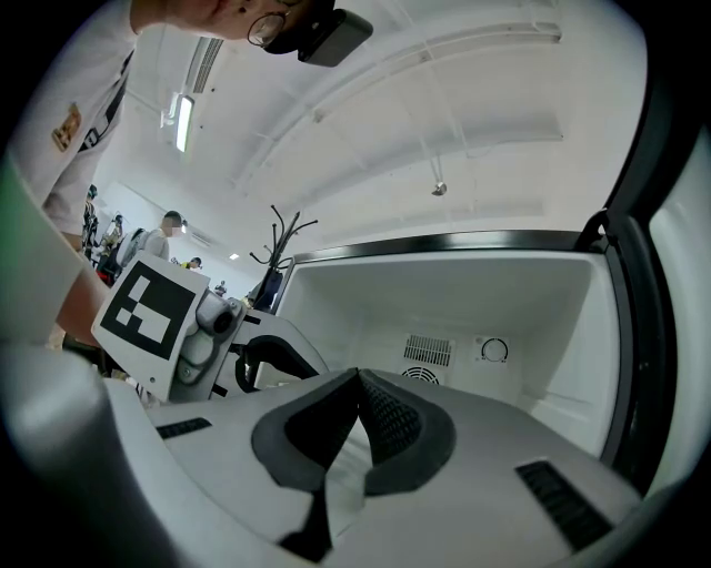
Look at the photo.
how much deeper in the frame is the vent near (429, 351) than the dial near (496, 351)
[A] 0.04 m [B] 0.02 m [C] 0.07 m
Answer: C
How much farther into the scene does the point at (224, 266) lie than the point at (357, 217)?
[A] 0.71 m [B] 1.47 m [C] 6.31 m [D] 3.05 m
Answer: B
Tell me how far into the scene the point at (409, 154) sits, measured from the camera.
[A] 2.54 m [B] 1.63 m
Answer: A
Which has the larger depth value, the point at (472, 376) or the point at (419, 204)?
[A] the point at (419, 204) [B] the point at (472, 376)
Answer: A
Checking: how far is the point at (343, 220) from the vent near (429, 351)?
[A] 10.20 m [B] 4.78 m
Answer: B
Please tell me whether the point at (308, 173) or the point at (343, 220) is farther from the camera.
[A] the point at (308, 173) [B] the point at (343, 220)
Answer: B
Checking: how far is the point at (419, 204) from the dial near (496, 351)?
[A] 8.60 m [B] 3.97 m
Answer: B
